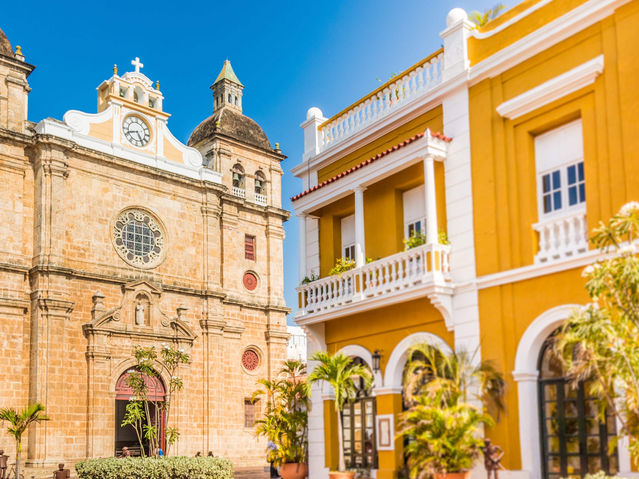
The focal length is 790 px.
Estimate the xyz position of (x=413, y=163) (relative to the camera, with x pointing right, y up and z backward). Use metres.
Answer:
(1.97, 1.58, -16.35)

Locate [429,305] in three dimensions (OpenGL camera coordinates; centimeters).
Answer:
(225, -135, -1615)

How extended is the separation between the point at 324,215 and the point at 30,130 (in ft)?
52.2

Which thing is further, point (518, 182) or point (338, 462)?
point (338, 462)

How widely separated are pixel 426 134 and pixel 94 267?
1835 cm

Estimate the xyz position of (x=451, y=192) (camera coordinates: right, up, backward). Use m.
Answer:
(2.67, 0.95, -15.84)

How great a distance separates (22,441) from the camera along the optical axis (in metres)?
27.5

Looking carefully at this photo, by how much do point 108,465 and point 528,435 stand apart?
6927mm

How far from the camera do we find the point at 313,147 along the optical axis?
67.4 feet

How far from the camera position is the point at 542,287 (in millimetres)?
13651

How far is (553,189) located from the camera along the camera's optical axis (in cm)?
1418

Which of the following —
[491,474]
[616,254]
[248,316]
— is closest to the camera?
[616,254]

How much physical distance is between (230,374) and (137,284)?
237 inches

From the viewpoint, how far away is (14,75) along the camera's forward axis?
3041 cm

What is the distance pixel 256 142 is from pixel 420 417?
26169mm

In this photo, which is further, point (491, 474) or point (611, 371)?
point (491, 474)

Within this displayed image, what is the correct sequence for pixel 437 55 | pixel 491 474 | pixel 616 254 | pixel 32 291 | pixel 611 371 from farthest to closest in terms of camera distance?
pixel 32 291 > pixel 437 55 > pixel 491 474 > pixel 616 254 > pixel 611 371

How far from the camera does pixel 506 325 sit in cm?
1428

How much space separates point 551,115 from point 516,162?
1.08m

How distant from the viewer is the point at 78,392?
28.5 meters

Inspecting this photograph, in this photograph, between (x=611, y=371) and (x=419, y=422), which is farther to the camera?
(x=419, y=422)

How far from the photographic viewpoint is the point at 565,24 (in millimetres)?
13776

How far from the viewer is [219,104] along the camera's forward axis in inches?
1536
